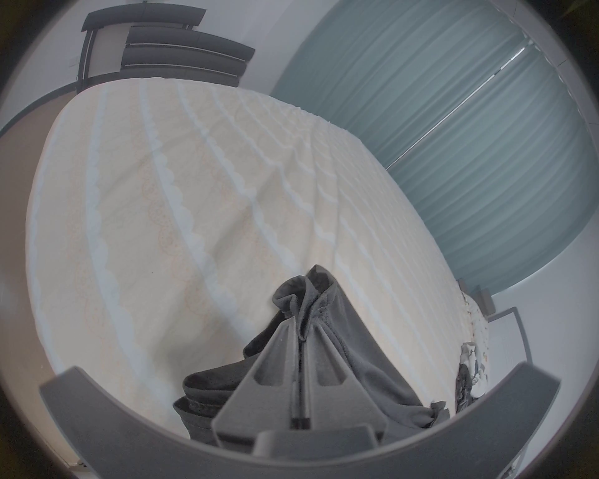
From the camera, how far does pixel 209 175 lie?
162 mm

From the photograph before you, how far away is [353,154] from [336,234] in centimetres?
53.7

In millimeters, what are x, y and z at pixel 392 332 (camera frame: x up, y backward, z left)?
(-146, -211, -147)

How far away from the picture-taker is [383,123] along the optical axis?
3.651ft

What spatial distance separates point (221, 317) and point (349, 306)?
0.137m

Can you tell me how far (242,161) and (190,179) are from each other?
0.272 feet

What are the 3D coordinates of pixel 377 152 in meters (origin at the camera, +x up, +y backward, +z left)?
(0.785, -1.259, -0.701)

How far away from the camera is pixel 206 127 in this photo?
199mm

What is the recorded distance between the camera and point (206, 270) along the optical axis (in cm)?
11.7

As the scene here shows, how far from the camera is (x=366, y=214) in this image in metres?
0.352

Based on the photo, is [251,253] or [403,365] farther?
[403,365]

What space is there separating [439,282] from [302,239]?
0.683m

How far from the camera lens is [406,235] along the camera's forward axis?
48.7cm

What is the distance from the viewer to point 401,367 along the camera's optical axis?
0.614ft

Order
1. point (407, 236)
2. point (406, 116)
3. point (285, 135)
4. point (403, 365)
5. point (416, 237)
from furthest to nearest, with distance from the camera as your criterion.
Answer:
point (406, 116), point (416, 237), point (407, 236), point (285, 135), point (403, 365)

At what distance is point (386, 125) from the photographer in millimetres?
1108

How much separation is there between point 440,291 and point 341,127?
155.7 centimetres

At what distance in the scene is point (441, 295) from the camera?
1.549 feet

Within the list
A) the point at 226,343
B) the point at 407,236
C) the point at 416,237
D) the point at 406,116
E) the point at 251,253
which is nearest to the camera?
the point at 226,343

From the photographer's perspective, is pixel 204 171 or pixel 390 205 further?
pixel 390 205

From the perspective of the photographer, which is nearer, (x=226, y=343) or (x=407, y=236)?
(x=226, y=343)

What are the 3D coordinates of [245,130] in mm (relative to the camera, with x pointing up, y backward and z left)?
(202, -256, 98)

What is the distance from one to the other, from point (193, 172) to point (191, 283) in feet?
0.398
